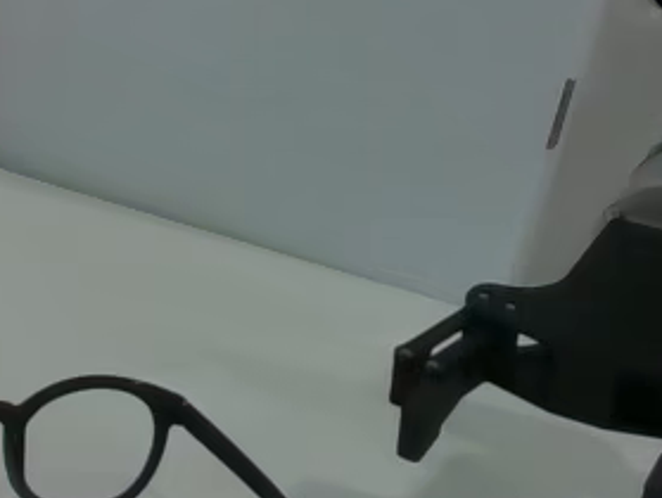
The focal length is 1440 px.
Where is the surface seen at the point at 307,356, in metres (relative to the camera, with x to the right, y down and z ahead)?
(-0.012, 0.057, 0.760)

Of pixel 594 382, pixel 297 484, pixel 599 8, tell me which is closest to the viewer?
pixel 594 382

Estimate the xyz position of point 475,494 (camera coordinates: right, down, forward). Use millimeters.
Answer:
(63, 108, 638)

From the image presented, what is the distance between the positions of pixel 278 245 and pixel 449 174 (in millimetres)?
121

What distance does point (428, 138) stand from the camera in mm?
917

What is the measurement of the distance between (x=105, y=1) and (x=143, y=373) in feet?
1.141

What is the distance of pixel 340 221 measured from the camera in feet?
3.076

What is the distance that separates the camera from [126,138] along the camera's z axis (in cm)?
95.6

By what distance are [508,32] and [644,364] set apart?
0.477 metres

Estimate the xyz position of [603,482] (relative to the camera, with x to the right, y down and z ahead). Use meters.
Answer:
(0.127, 0.110, 0.689)

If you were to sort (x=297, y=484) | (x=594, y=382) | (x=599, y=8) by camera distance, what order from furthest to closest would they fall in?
(x=599, y=8), (x=297, y=484), (x=594, y=382)

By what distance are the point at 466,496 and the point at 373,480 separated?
0.137ft

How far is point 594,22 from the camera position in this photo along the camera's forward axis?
902 mm

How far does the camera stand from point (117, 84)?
950mm

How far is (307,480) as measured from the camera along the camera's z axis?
0.607m

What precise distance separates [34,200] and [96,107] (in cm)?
7.8

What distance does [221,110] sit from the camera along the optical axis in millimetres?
938

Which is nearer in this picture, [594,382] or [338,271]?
[594,382]

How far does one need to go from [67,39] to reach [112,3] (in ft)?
0.131

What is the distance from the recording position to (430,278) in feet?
3.062

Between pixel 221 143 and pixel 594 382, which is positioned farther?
pixel 221 143

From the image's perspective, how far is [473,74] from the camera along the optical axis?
0.904 m
